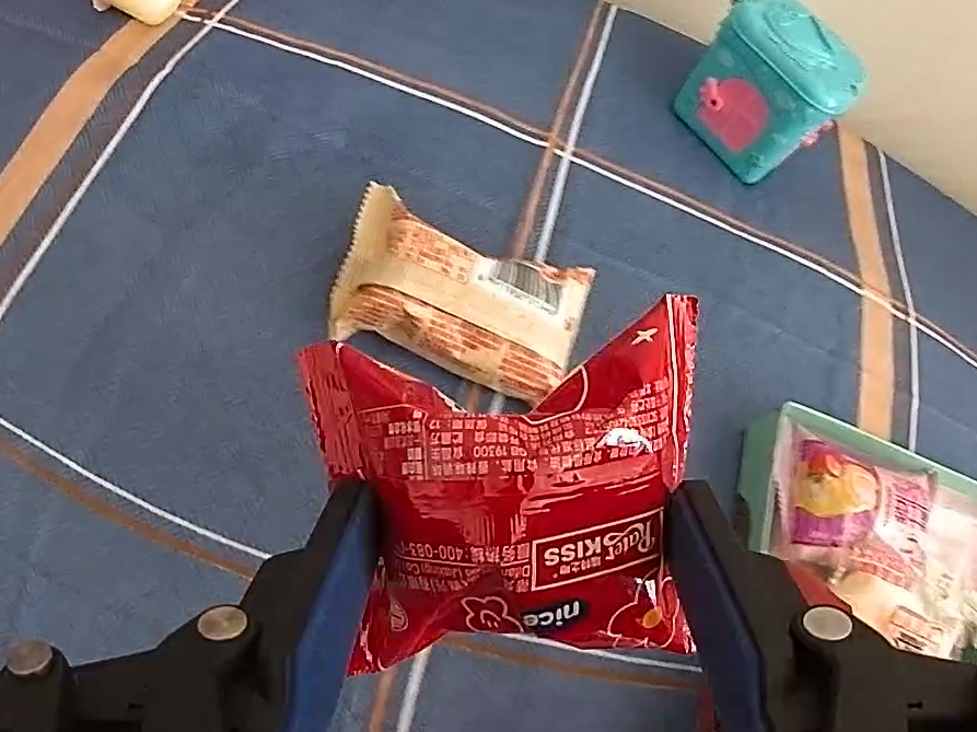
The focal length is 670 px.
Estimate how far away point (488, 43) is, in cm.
35.0
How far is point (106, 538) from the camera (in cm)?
19.0
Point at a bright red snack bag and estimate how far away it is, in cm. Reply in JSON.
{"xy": [522, 522], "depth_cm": 10.7}
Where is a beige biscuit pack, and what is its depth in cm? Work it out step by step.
Location: (498, 320)
Edges: (346, 258), (576, 335)
Apparent size = √((576 − 346)² + (335 − 258)²) = 243 px
Real size ≈ 9.0 cm
Distance = focal length × real size ÷ apparent size = 670 × 9.0 ÷ 243 = 24.8 cm
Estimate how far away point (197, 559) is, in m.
0.199
